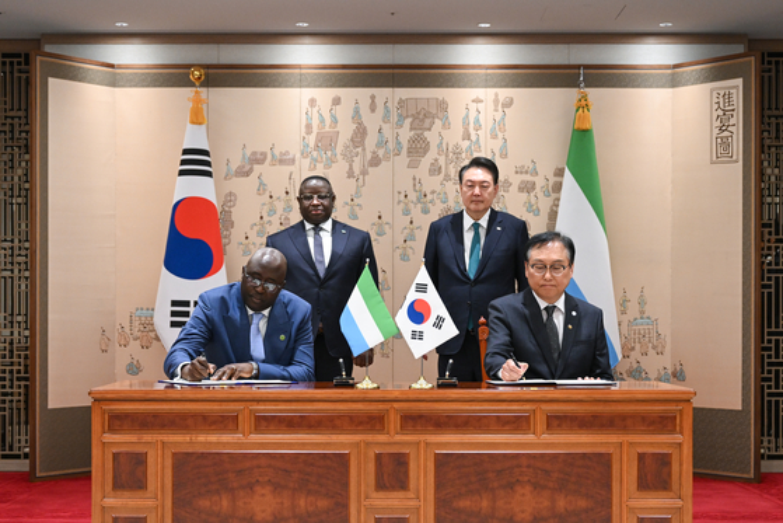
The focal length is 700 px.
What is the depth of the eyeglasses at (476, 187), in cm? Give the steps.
Opposite edges: (464, 187), (491, 188)
Real size: about 14.4 cm
Size in pixels = sqrt((491 - 464)^2 + (188 - 187)^2) = 27 px
Distance from the camera = focal length * real size / size in pixels = 700 * 14.4 / 27 = 373.3 cm
